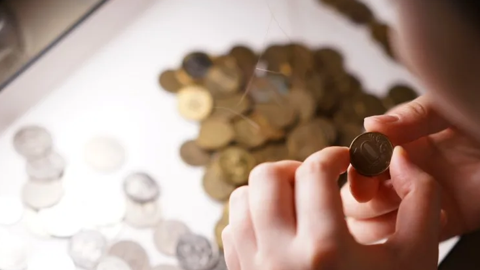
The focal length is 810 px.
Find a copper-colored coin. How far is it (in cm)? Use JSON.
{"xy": [371, 153], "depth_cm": 35.0}
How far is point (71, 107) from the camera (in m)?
0.460
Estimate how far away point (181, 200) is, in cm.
44.7
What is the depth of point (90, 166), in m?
0.447
